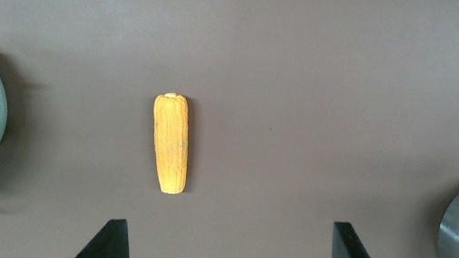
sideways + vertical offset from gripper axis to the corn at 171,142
Left 11.3 centimetres, down 4.0 centimetres.
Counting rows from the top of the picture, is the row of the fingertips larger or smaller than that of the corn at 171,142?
Larger.
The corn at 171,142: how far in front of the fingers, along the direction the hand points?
About 36.0 centimetres.
